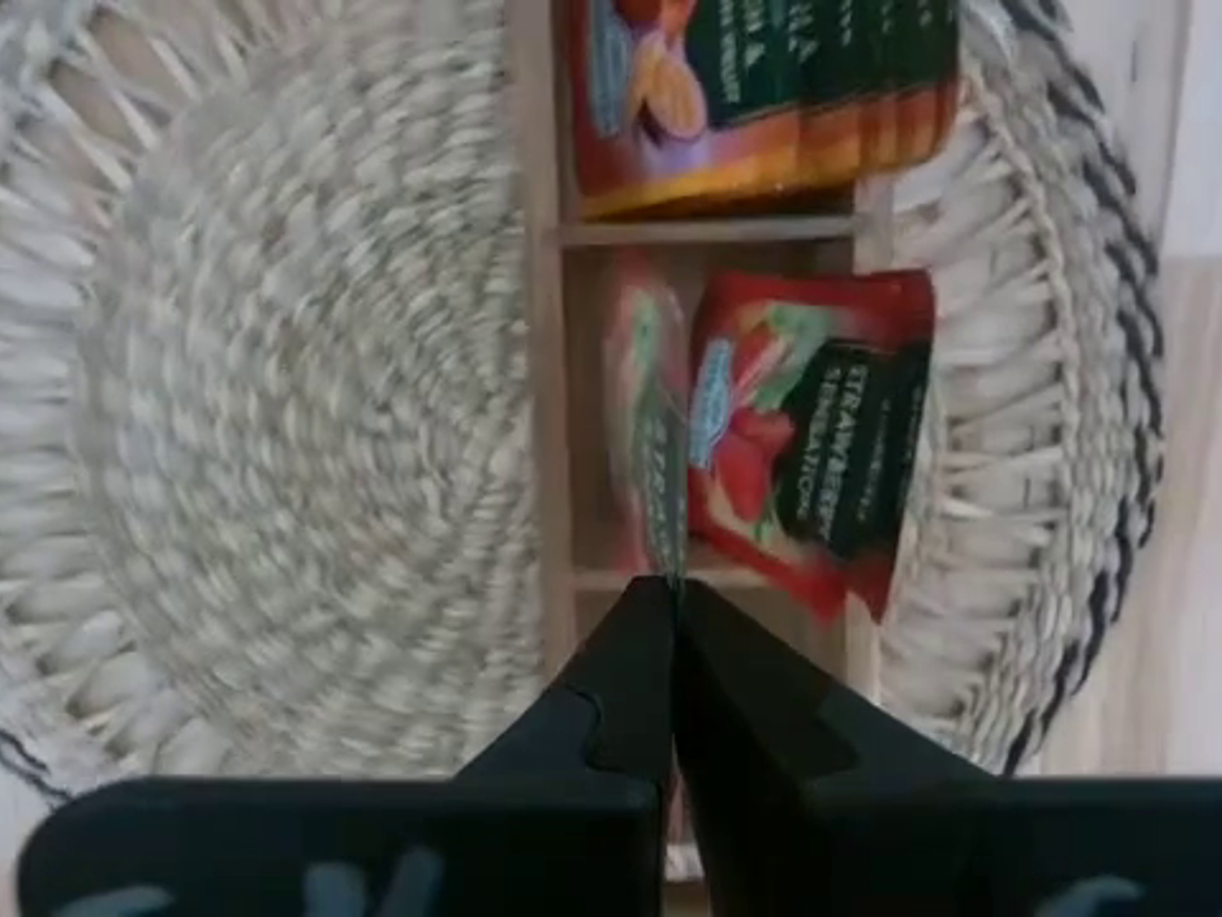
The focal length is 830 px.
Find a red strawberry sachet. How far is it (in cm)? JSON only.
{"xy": [808, 345], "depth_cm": 17.2}
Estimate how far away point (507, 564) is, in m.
0.241
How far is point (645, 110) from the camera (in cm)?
18.0
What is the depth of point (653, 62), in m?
0.176
